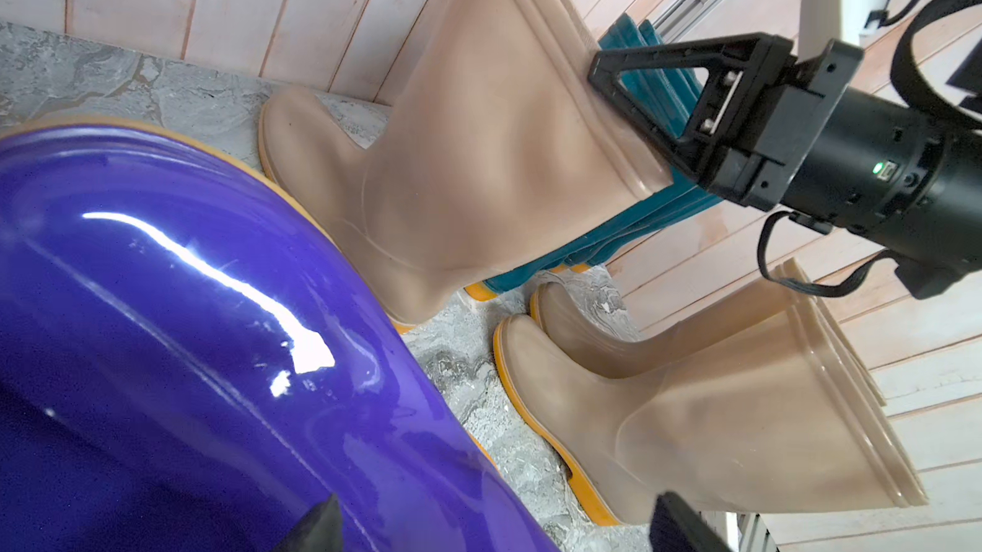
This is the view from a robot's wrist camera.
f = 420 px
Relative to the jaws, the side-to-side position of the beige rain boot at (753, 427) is 0.206 m right.
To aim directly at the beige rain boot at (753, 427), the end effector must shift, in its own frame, down.
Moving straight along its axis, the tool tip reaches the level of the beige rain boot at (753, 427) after 0.185 m.
